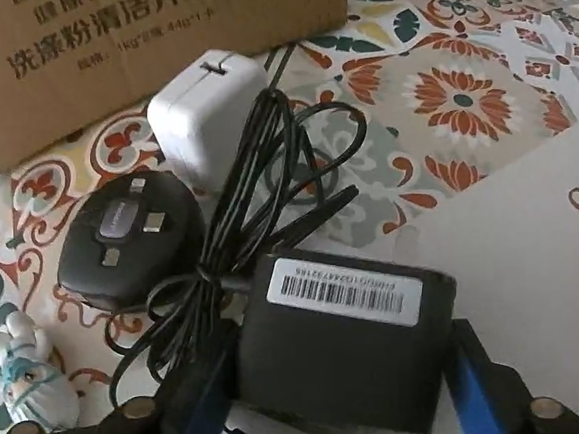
The 3D distance between the small rabbit figurine at (x=36, y=390) and the black power adapter at (x=345, y=341) comes to 3.9 inches.
The width of the black power adapter at (x=345, y=341) is 2.0 inches.
